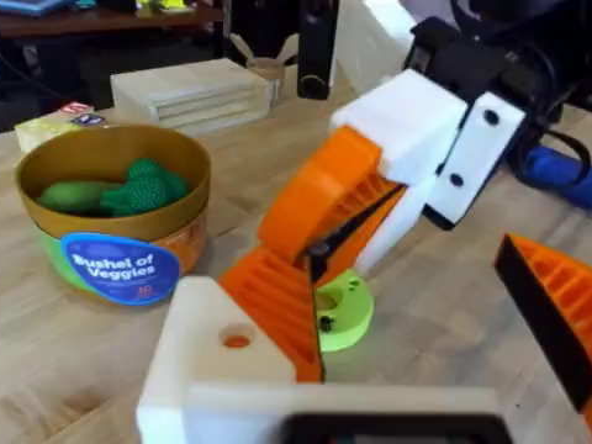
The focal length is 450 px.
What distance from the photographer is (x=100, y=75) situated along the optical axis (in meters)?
2.559

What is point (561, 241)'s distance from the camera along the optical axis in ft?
1.627

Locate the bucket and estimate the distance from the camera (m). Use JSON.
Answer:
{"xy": [114, 222], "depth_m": 0.288}

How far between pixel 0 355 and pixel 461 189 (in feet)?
1.054

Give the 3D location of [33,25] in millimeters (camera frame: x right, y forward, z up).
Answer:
(-720, 1234, 540)

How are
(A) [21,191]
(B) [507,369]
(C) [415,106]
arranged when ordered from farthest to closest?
1. (B) [507,369]
2. (A) [21,191]
3. (C) [415,106]

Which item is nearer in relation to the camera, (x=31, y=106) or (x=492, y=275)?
(x=492, y=275)

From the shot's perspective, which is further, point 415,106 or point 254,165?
point 254,165

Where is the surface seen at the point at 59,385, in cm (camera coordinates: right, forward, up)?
(-15.8, 29.9, -11.0)

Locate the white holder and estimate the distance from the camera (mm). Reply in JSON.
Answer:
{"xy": [211, 358], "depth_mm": 102}

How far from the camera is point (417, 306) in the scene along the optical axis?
0.392 meters

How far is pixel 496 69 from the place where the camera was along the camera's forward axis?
19.0 centimetres

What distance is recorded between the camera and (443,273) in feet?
1.417

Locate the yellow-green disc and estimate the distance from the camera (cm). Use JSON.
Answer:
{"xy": [343, 312], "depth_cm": 35.2}

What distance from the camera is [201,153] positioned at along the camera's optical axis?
1.216 ft

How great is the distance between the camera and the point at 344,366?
1.098 ft

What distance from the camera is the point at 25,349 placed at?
0.318 meters

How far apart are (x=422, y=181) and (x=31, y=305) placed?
0.310 m

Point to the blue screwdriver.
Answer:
[575,179]

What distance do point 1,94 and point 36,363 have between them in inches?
99.95

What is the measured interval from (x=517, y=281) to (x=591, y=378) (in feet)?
0.146
